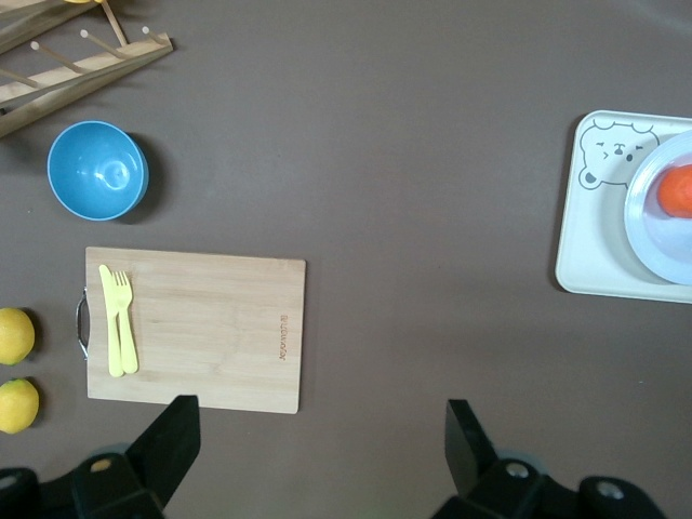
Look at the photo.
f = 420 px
<question>Pixel 378,67 and the plate seen at 665,243: distance?
[1] 33.0 centimetres [2] 14.5 centimetres [3] 49.8 centimetres [4] 21.9 centimetres</question>
<answer>3</answer>
<question>Pixel 280,102 and pixel 473,199: distance?
[1] 31.5 centimetres [2] 15.3 centimetres</question>
<answer>1</answer>
<question>Pixel 415,484 and pixel 509,31: distance?
[1] 70.1 centimetres [2] 102.5 centimetres [3] 47.9 centimetres</question>
<answer>1</answer>
